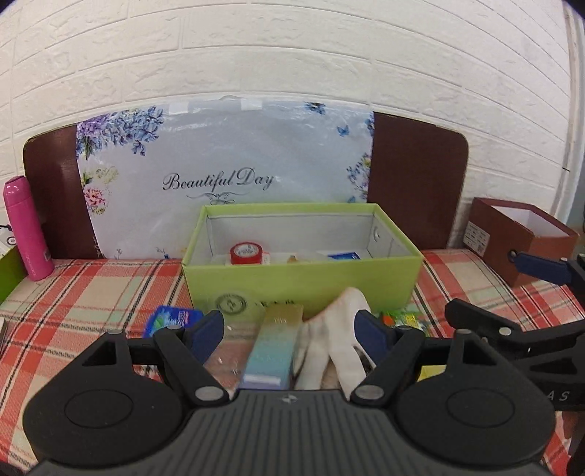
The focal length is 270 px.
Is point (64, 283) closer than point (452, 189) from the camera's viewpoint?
Yes

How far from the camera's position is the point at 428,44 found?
325 mm

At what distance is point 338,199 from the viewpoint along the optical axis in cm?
42.5

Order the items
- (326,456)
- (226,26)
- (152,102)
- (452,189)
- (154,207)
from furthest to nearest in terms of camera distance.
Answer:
(452,189) → (154,207) → (152,102) → (226,26) → (326,456)

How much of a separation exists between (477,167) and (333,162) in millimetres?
334

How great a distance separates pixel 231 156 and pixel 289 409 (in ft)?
1.22

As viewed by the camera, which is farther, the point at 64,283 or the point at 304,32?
the point at 64,283

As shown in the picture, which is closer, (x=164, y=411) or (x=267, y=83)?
(x=164, y=411)

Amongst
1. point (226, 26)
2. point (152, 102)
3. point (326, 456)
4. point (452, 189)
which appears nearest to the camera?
point (326, 456)

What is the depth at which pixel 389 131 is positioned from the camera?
38.2 centimetres

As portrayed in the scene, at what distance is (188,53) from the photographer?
0.31m

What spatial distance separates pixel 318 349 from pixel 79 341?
0.30m

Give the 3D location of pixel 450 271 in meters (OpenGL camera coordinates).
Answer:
(0.283, -0.042, -0.415)

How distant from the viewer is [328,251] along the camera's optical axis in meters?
0.45

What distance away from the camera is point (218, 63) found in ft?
1.06

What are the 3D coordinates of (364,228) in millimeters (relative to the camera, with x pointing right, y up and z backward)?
(126, 32, -441)

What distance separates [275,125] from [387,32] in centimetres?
25.3

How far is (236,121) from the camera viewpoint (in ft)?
1.15

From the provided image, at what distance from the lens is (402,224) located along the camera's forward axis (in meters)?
0.47

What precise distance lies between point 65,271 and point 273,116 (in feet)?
1.49

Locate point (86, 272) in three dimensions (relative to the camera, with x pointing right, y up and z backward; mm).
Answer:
(-354, -42, -378)

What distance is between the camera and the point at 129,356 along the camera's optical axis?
0.237 ft

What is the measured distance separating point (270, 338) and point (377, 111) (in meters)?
0.37
